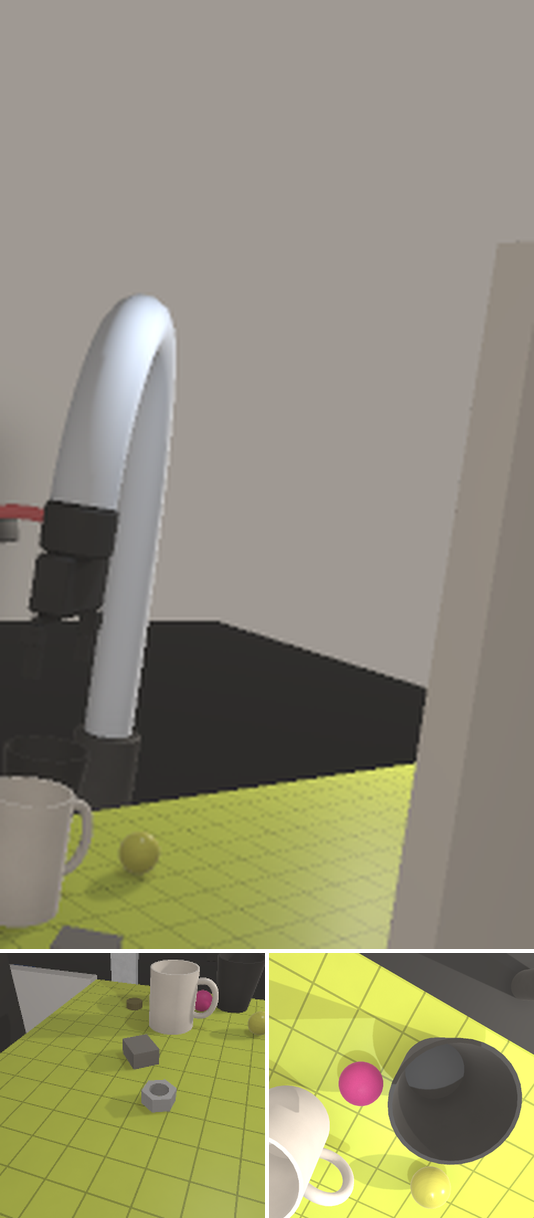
I want to know how far the ball at pixel (x=360, y=1083) is from the camera.
Options: 45 cm | 26 cm
26 cm
In this picture, how far from the camera is the cup at pixel (x=454, y=1100)?
Options: 29 cm | 7 cm | 15 cm
29 cm
How far apart are the surface at (x=462, y=1122) and the surface at (x=327, y=1136) in real space, point to point?
Options: 27 cm | 13 cm
13 cm
Am I right that the surface at (x=462, y=1122) is closer to the camera than the surface at (x=419, y=1172), or not?
Options: Yes | No
Yes
Let me know the depth of the surface at (x=483, y=1108).
Options: 13 cm | 7 cm | 25 cm
25 cm
Give me the depth of the surface at (x=280, y=1037).
Options: 14 cm | 29 cm
29 cm
the surface at (x=325, y=1024) further than 20 cm from cam
Options: No | Yes
Yes
